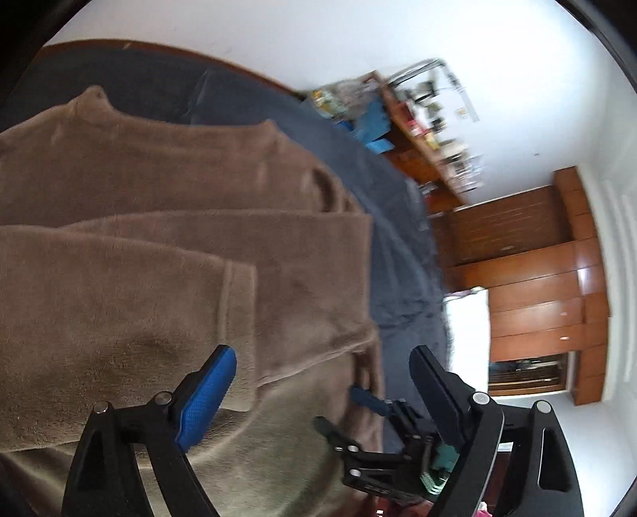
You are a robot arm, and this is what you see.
**Question:** How far away does the spot at pixel (x=502, y=155) sit from the point where this was shot?
**Answer:** 1727 mm

**Question:** whats closer to the camera the spot at pixel (x=503, y=335) or the spot at pixel (x=503, y=164)
**Answer:** The spot at pixel (x=503, y=164)

**Question:** Please compare the spot at pixel (x=389, y=304) and the spot at pixel (x=416, y=125) and say which is nearer to the camera.
**Answer:** The spot at pixel (x=389, y=304)

**Question:** Checking: how far is the spot at pixel (x=138, y=217) from my camera right now?
**Answer:** 143 mm

